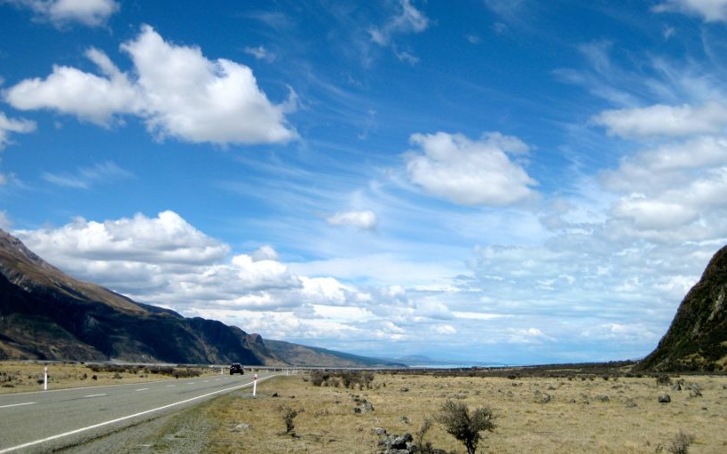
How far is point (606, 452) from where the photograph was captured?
17370 mm

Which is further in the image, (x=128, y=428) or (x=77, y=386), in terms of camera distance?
(x=77, y=386)

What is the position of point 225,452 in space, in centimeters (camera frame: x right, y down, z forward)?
(-315, 514, 1331)

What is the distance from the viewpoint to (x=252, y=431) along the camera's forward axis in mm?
18315

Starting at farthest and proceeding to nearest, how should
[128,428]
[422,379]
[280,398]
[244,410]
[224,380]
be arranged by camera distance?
[422,379] > [224,380] > [280,398] > [244,410] > [128,428]

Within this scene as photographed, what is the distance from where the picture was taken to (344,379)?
5269 centimetres

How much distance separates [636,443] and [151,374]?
6248 cm

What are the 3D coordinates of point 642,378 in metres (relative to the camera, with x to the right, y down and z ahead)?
(31.34, 17.02, 65.73)

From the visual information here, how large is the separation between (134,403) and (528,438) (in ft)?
50.4

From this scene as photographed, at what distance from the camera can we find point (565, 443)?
62.5 ft

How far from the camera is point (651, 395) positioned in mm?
37800

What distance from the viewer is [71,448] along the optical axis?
11.8m

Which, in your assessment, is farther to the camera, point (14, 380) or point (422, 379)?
point (422, 379)

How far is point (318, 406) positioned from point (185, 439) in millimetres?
15202

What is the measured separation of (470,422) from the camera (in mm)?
17248

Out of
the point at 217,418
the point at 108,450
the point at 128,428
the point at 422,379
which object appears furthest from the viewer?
the point at 422,379

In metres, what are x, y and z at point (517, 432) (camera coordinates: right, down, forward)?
(5.80, 7.72, 21.96)

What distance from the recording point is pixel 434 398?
37.4 m

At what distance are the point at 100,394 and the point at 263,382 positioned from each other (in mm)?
29967

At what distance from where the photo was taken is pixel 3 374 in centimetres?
4277

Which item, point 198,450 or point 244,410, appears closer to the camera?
point 198,450

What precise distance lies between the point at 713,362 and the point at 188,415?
7010 centimetres

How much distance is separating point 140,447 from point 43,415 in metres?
6.51
